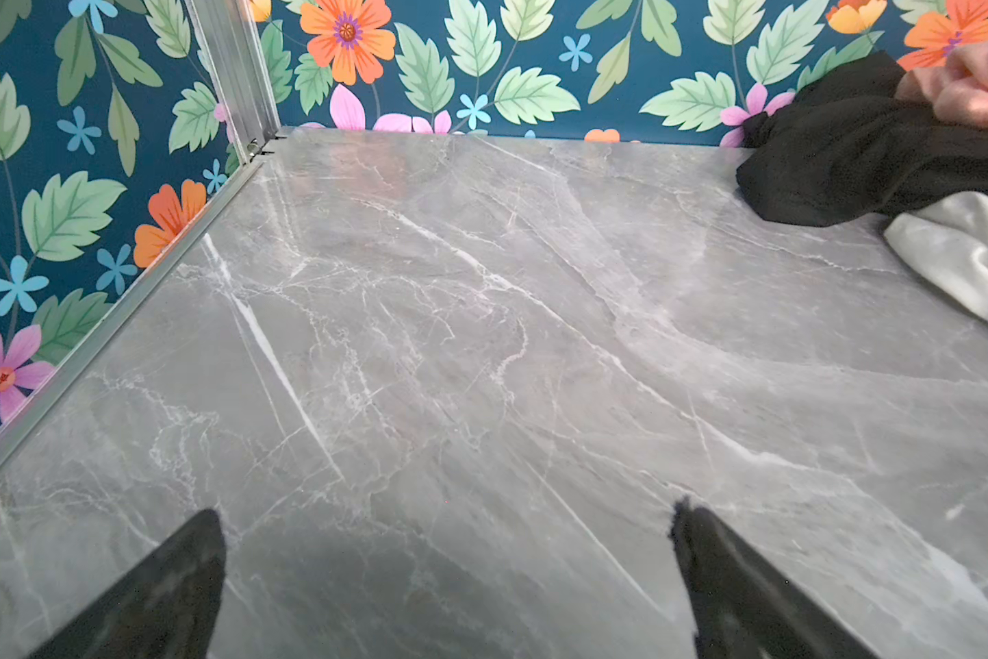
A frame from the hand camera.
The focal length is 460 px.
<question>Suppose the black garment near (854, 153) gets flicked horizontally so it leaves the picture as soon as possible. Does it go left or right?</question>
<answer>right</answer>
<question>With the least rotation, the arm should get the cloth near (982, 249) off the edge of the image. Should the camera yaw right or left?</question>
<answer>left</answer>
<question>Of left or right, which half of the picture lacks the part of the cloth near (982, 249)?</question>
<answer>left</answer>
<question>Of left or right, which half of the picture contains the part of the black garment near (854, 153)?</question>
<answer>right</answer>
